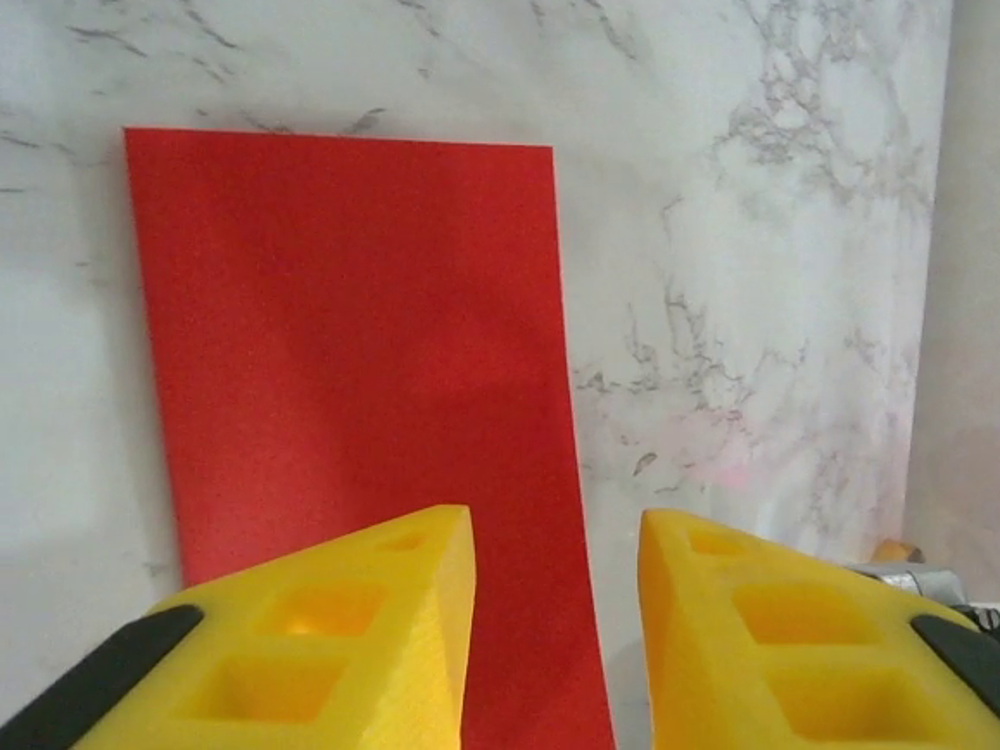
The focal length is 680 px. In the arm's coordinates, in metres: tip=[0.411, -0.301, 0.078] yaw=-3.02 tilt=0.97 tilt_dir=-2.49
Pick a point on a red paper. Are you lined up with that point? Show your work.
Red paper: pixel (354, 292)
Going straight down, the gripper lands at: (304, 460)
Error right in the image ≈ 0.012 m
Error up in the image ≈ 0.034 m
Image right, in the arm's axes = (cos(yaw), sin(yaw)) = (cos(-3.02), sin(-3.02)) = (-0.993, -0.121)
Image up, in the arm's axes = (-sin(yaw), cos(yaw)) = (0.121, -0.993)
Move = error right × image right + error up × image up = 0.012 × (-0.993, -0.121) + 0.034 × (0.121, -0.993) = (-0.008, -0.035) m
Target = tip + move = (0.411, -0.301) + (-0.008, -0.035) = (0.403, -0.336) m
Length of the move = √((-0.008)² + (-0.035)²) = 0.036 m
Lined up (within 0.02 m)? 0.036 ≥ 0.02, so no
